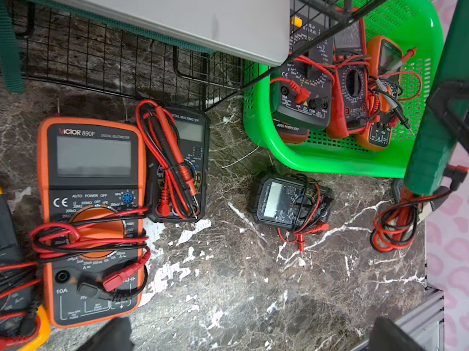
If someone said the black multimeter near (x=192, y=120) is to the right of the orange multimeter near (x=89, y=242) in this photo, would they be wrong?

no

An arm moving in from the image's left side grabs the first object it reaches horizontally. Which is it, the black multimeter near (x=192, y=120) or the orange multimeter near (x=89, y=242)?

the orange multimeter

